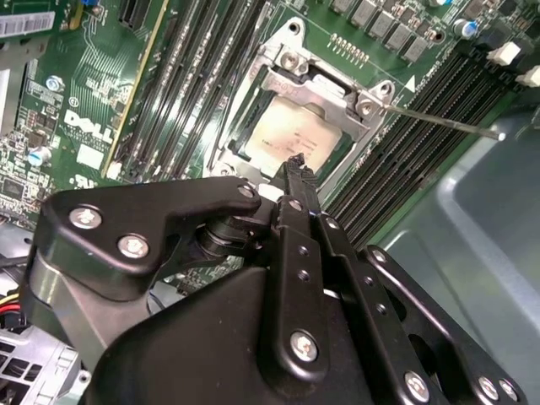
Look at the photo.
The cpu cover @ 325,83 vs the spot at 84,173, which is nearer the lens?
The cpu cover @ 325,83.
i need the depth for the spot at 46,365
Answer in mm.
222mm.
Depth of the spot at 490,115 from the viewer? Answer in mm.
176mm.
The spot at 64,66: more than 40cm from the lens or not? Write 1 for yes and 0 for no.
0
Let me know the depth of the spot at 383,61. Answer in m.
0.163m.
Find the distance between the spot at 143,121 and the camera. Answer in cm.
17.6cm.
